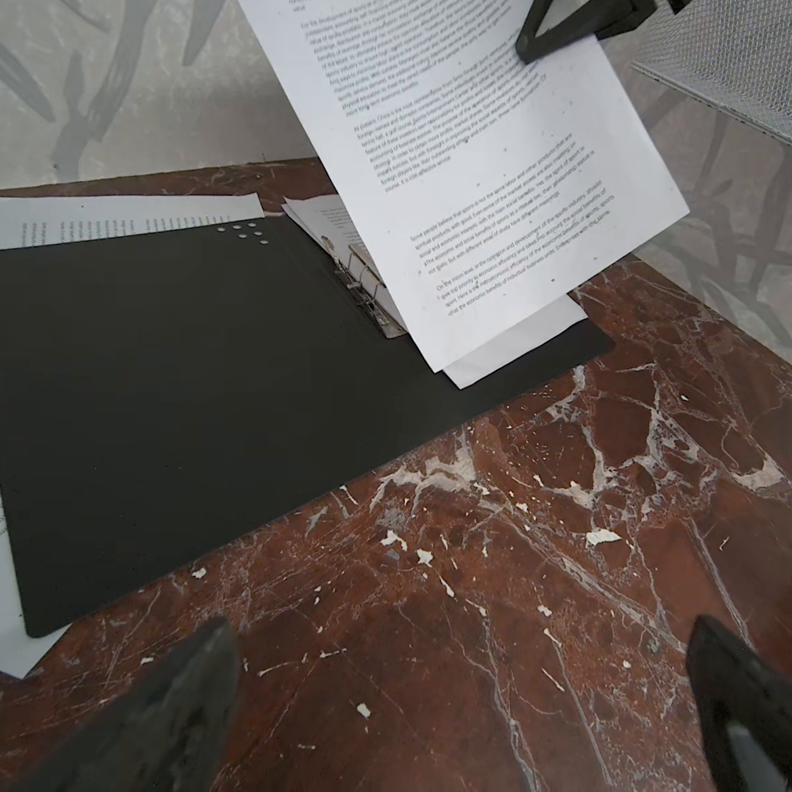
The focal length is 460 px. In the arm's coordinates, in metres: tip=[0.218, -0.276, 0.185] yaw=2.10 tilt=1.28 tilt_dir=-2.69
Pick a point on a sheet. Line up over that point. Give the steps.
Sheet: pixel (496, 169)
Where the gripper would land: (366, 786)
Gap right in the image: about 0.034 m
Gap up in the image: about 0.299 m
Image right, in the arm's axes = (cos(yaw), sin(yaw)) = (cos(2.10), sin(2.10)) = (-0.505, 0.863)
Image up, in the arm's axes = (-sin(yaw), cos(yaw)) = (-0.863, -0.505)
Move = gap right * image right + gap up * image up = 0.034 * (-0.505, 0.863) + 0.299 * (-0.863, -0.505) = (-0.275, -0.122) m
Target = tip + move = (0.218, -0.276) + (-0.275, -0.122) = (-0.057, -0.398) m
Distance to move = sqrt((-0.275)^2 + (-0.122)^2) = 0.301 m
Lined up before moving (within 0.02 m)? 0.301 >= 0.02, so no
